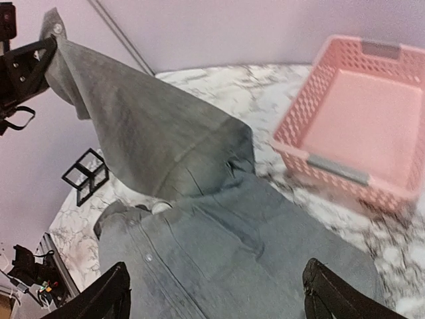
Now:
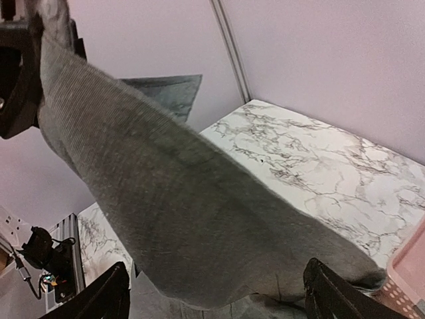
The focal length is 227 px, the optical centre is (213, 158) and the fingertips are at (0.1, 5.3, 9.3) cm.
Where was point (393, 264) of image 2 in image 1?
[277, 138]
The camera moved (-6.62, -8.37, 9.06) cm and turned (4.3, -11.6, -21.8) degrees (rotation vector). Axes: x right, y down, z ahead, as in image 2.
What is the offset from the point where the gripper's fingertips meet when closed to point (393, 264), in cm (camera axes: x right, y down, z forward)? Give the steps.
Match in image 1: (277, 138)
Lens distortion: too large to triangulate
Estimated depth ≈ 18.5 cm
Right of the camera ≈ 20.9 cm
Down from the camera ≈ 12.3 cm
From the fingertips = (right, down, depth) - fingertips = (20.9, 12.3, 18.5) - (0.1, 5.3, 9.3) = (20.8, 7.0, 9.2) cm
Between the fingers? no
